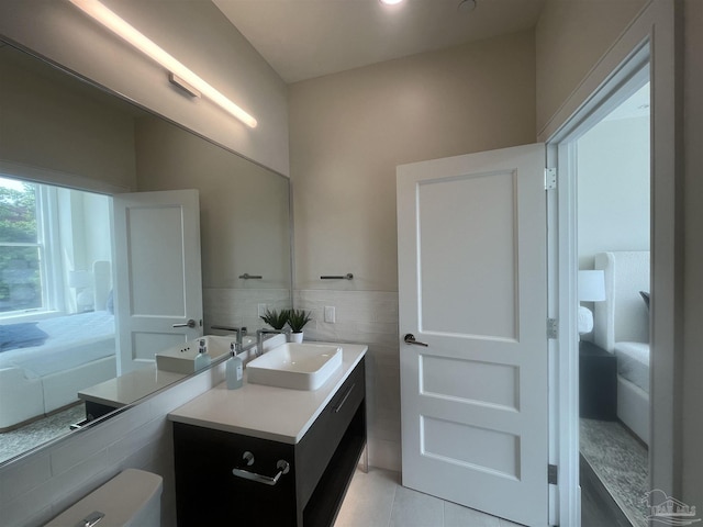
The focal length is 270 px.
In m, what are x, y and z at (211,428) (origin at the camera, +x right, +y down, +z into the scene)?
(-0.52, 0.62, 1.00)

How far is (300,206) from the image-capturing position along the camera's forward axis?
1993 millimetres

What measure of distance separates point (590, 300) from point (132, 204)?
9.29 feet

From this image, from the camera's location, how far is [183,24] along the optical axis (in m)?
1.18

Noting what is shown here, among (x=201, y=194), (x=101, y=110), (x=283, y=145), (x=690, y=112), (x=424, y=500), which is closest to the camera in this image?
(x=690, y=112)

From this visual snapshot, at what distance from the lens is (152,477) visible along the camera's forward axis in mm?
867

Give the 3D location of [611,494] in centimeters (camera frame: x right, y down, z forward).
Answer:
(147, 131, 152)

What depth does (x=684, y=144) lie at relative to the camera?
1.98 feet

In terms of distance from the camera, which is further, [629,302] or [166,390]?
[629,302]

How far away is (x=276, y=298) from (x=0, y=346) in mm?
1259

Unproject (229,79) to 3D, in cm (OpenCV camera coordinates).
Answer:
(-66, -100, 146)

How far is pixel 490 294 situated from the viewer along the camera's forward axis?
1.49 meters

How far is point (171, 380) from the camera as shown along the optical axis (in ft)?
3.57

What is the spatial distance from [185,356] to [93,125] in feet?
2.98

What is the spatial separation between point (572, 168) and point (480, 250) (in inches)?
24.2

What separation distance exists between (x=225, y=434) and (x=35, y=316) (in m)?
0.68

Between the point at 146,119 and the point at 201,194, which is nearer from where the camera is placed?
the point at 146,119

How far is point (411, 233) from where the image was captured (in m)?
1.62

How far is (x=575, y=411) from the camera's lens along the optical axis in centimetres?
141

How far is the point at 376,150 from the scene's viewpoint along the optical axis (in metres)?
1.81

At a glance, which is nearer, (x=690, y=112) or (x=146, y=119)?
(x=690, y=112)

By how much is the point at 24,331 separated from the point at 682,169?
1638 mm

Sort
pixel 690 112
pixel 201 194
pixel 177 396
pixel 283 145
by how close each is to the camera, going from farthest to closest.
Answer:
1. pixel 283 145
2. pixel 201 194
3. pixel 177 396
4. pixel 690 112
